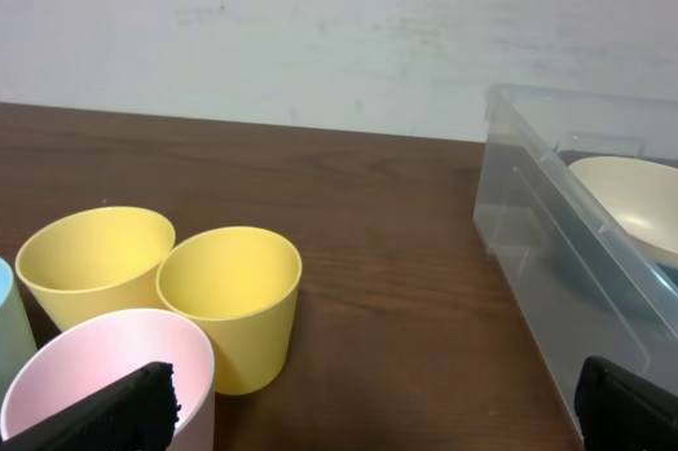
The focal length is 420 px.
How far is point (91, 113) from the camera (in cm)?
56.9
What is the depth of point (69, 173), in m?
0.445
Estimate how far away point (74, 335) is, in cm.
19.1
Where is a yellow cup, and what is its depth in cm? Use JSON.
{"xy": [230, 272], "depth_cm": 27.4}
